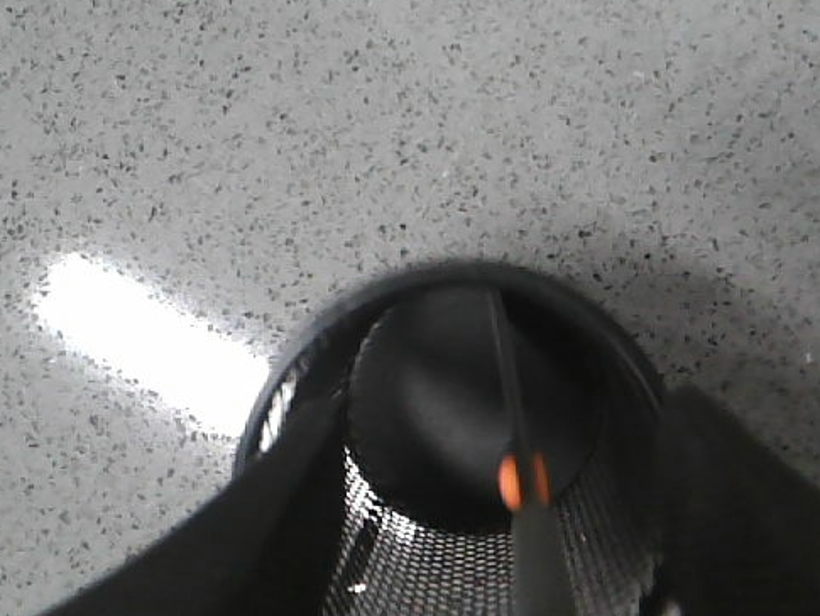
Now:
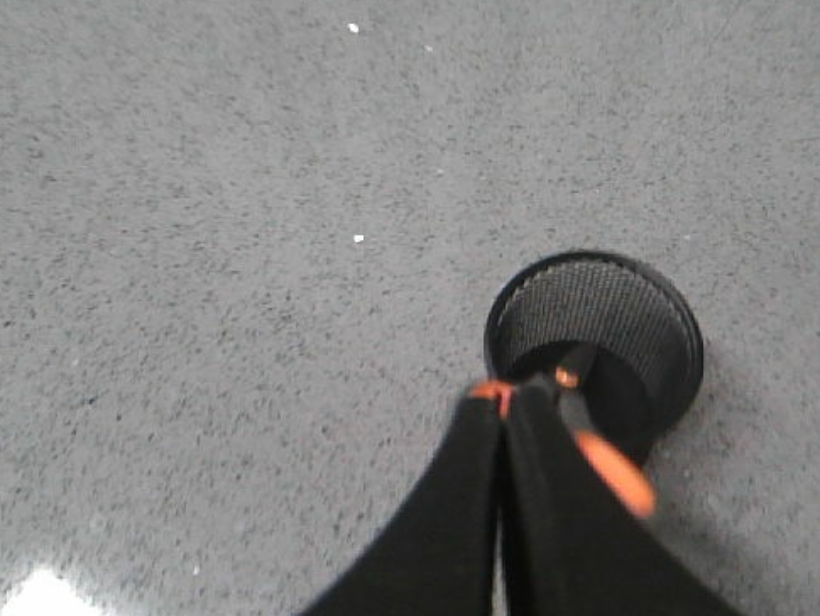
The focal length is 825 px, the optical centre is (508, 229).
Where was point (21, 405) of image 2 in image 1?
out of view
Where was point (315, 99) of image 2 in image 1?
out of view
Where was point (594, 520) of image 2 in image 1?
on the gripper
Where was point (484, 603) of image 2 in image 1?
on the gripper
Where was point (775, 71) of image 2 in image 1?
out of view
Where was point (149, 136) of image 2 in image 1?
out of view
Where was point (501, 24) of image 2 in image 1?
out of view
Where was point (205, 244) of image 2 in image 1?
out of view
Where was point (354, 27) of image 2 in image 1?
out of view
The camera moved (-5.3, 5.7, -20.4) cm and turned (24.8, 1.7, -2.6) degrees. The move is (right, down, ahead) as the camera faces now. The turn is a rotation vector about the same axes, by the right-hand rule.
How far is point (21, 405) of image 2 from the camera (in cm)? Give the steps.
In image 1: out of view, so can't triangulate
Depth: about 41.1 cm
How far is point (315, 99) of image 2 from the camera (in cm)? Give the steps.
In image 1: out of view, so can't triangulate
Depth: about 52.1 cm
